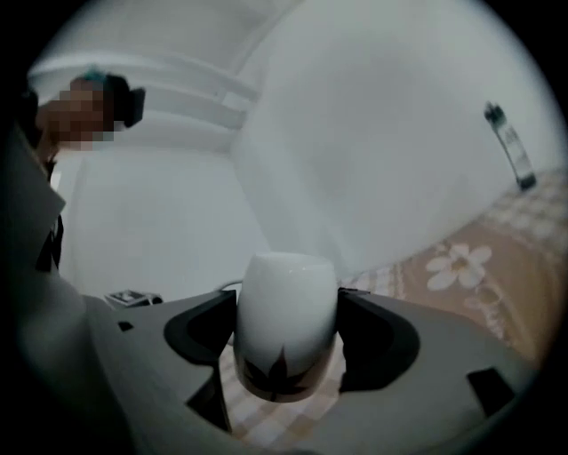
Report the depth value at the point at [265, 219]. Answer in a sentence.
The distance between the lens and the point at [265, 219] is 79.4 centimetres.

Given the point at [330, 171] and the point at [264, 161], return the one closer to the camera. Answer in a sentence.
From the camera's viewpoint, the closer of the point at [330, 171] and the point at [264, 161] is the point at [330, 171].

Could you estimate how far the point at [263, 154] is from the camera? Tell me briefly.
The scene depth at the point at [263, 154] is 70.9 centimetres.

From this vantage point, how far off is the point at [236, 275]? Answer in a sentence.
In camera coordinates, the point at [236, 275] has a depth of 60.6 centimetres.

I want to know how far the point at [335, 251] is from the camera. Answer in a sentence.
The estimated depth of the point at [335, 251] from the camera is 56.1 centimetres.

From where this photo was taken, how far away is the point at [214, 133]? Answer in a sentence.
The point at [214, 133] appears at a camera distance of 75.8 centimetres.

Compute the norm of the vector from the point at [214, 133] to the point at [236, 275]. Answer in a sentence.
As the crow flies, the point at [214, 133] to the point at [236, 275] is 93.5 centimetres.

